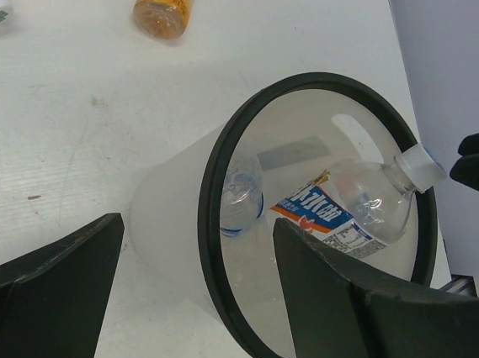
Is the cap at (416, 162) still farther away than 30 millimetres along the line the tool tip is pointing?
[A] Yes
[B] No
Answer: [A]
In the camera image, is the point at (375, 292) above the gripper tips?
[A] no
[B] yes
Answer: [A]
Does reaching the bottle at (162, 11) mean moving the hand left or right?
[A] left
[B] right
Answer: [A]
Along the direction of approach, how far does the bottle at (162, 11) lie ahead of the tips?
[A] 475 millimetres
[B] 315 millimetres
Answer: [B]
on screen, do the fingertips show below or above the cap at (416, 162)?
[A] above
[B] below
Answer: [B]
